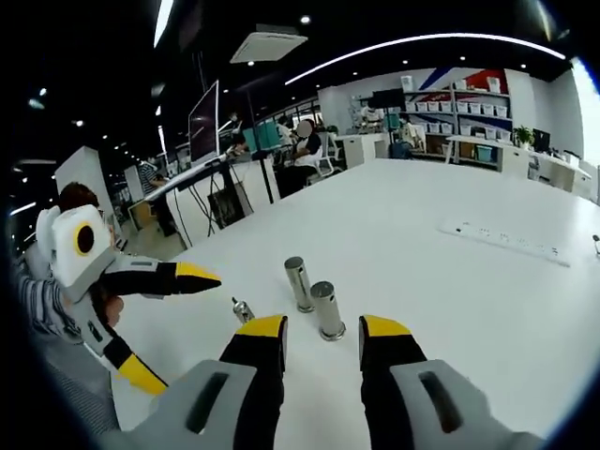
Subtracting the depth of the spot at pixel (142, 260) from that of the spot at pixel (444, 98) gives 293 cm.
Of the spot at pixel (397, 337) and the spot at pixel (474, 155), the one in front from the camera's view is the spot at pixel (397, 337).
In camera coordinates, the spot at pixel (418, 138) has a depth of 338 cm.
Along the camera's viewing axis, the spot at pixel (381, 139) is 332 cm out.
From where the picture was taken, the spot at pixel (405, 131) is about 329 cm away.
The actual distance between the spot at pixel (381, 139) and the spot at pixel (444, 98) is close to 223 cm.
